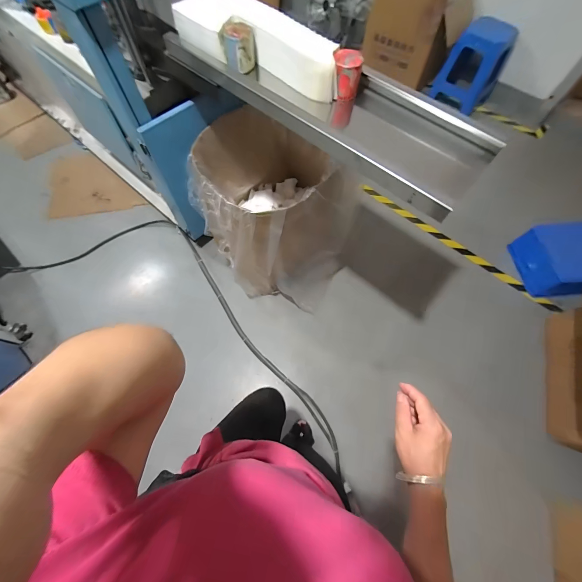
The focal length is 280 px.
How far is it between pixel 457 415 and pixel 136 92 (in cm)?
186.2

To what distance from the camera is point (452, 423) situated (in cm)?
135.1

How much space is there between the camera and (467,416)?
1310 millimetres

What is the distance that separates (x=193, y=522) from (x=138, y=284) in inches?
66.55

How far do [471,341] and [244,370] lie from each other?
3.632 feet

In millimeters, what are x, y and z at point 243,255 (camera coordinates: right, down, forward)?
(-198, -146, 1150)

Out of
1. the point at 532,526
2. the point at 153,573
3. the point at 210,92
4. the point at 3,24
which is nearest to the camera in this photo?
the point at 153,573

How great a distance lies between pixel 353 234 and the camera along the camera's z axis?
5.182 ft

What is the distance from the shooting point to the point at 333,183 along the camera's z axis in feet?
3.37

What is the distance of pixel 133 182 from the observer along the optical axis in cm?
166.9

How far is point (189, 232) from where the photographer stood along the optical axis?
143.5 centimetres

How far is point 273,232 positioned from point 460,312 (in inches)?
40.03

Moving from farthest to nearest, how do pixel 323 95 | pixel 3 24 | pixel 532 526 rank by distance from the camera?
pixel 3 24, pixel 532 526, pixel 323 95

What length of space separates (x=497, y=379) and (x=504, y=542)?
68.0cm

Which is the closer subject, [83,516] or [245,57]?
[83,516]

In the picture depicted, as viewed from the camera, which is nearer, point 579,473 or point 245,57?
point 245,57

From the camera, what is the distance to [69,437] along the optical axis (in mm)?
102

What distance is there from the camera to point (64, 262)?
1.58m

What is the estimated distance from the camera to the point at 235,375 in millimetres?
1283

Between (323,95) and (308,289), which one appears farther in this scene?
(308,289)

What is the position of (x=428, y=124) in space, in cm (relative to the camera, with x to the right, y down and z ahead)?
(39.5, -47.8, 78.9)

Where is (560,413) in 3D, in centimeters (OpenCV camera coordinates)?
(122.6, 55.7, 125.0)

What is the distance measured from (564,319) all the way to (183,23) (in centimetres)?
197.5
